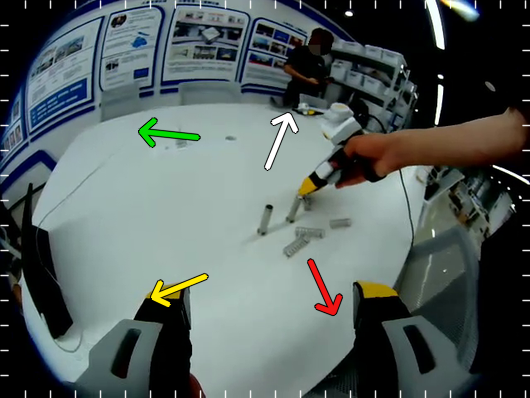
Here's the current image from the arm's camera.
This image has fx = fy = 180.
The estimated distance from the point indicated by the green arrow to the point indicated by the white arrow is 84.4 cm.
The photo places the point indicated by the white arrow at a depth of 101.1 cm.
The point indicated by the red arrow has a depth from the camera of 19.8 cm.
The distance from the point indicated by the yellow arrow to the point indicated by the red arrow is 22.3 cm.
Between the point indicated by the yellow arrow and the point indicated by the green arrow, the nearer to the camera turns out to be the point indicated by the yellow arrow.
